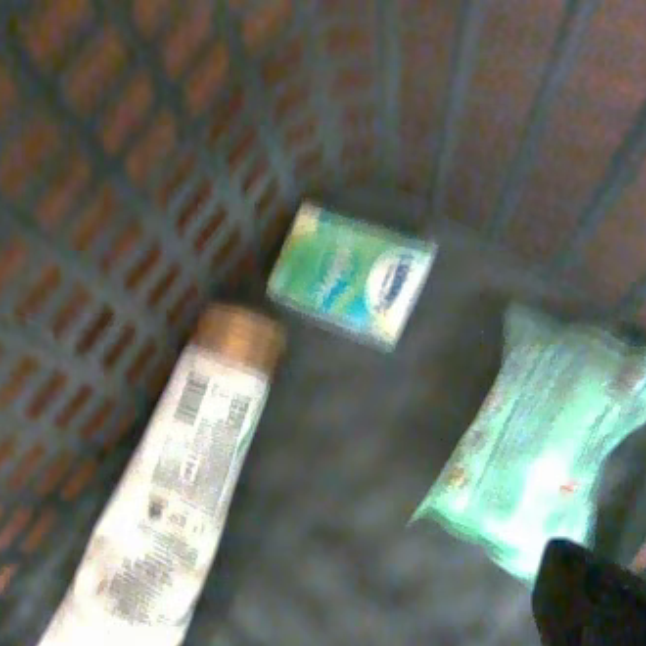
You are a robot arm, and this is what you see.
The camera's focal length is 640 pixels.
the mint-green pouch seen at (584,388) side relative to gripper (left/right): right
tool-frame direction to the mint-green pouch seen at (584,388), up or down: down
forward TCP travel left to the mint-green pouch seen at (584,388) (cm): 18
